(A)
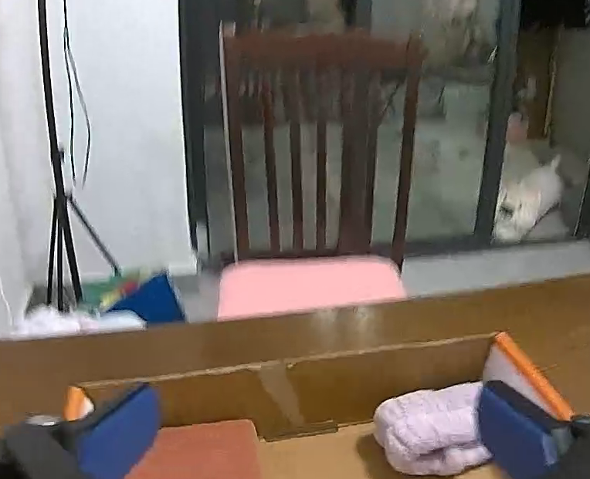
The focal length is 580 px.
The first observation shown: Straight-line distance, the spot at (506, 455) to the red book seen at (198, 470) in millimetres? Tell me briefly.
It's about 285 millimetres.
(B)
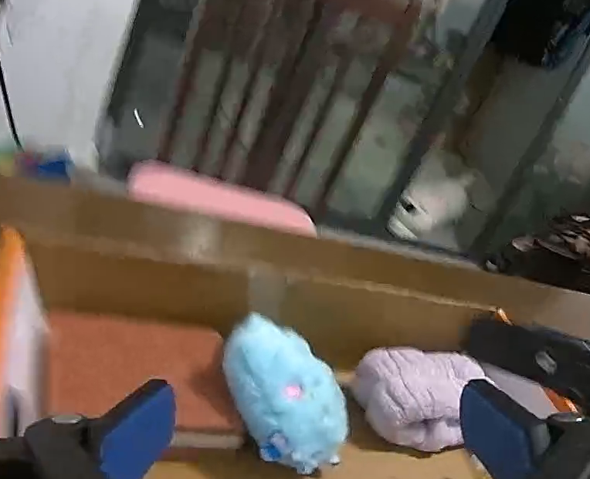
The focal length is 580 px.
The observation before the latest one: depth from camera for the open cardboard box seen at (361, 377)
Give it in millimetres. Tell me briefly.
Roughly 423 millimetres.
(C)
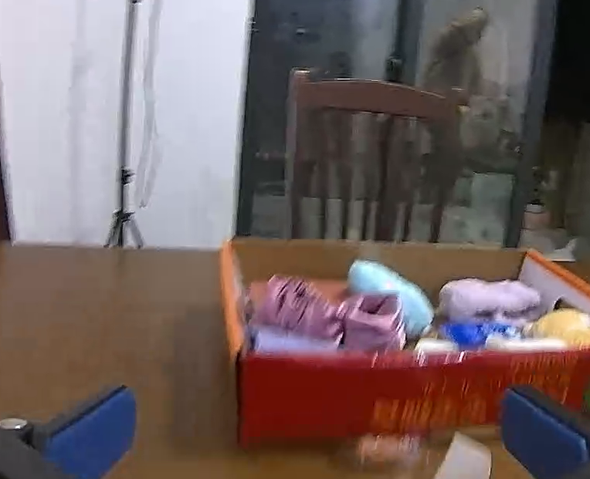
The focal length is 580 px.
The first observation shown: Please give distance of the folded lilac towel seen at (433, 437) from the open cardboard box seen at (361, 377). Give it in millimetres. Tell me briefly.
roughly 75 millimetres
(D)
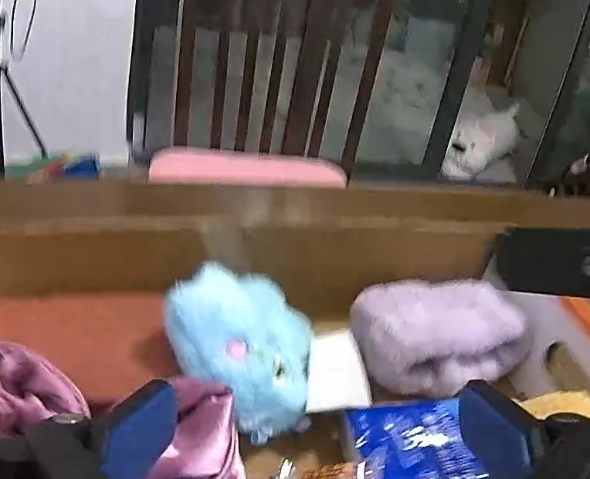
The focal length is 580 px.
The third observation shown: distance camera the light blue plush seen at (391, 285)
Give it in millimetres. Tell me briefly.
497 millimetres from the camera.
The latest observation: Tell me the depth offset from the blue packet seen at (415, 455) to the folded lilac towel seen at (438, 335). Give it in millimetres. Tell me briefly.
Approximately 56 millimetres.
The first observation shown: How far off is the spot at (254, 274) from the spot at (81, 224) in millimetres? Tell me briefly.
My estimate is 845 millimetres.
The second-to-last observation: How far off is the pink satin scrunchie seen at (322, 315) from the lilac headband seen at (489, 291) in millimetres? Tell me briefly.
I get 205 millimetres.
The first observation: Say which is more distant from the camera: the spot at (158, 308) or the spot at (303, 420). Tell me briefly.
The spot at (158, 308), I'd say.
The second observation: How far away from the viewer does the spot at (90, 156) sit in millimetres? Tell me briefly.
1811 millimetres or so.
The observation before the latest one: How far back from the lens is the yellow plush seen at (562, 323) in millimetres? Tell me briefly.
Looks like 445 millimetres.
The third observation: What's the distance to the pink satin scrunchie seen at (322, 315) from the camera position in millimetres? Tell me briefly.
It's roughly 423 millimetres from the lens.
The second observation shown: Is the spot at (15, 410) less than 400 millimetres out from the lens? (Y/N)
Y.
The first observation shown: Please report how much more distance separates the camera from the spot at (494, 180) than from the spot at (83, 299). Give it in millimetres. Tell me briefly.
Looks like 551 millimetres.
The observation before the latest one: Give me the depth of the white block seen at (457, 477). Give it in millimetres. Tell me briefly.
The camera is 307 millimetres from the white block seen at (457, 477).
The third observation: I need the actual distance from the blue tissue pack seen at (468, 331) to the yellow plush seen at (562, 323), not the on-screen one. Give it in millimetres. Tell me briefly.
The distance is about 83 millimetres.
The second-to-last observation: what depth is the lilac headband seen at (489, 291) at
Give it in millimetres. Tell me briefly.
Somewhere near 539 millimetres.
